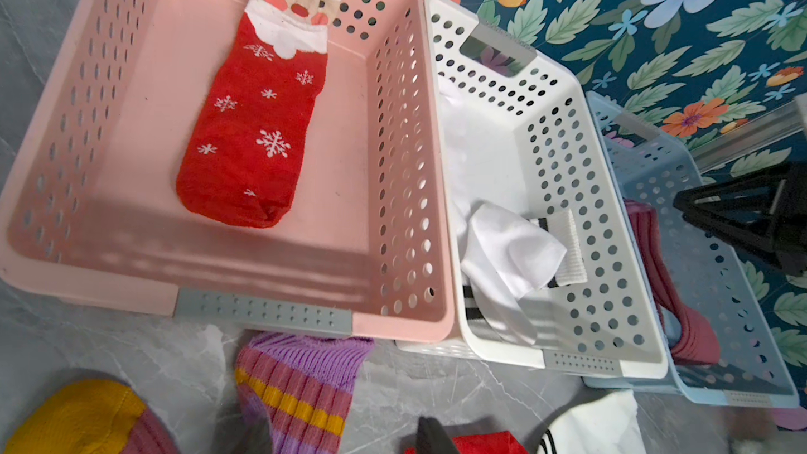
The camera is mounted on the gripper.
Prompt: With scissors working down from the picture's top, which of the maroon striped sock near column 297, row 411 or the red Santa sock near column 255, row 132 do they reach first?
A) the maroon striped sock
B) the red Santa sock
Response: B

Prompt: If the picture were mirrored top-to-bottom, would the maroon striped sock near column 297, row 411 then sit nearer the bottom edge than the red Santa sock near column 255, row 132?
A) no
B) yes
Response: A

